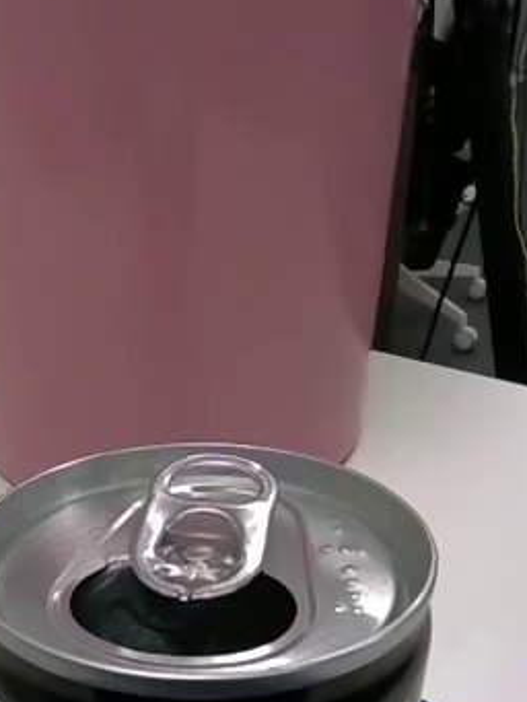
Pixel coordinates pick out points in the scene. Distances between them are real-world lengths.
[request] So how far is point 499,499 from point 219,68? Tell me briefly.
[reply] Around 17.0 cm, point to point.
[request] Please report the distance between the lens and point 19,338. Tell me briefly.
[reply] Depth: 23.8 cm.
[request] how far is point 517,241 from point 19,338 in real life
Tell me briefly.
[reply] roughly 62.3 cm
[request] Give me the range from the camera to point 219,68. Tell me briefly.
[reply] 19.7 cm from the camera.
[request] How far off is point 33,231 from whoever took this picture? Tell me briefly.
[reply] Roughly 21.7 cm.
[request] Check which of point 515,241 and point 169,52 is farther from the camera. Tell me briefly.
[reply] That would be point 515,241.
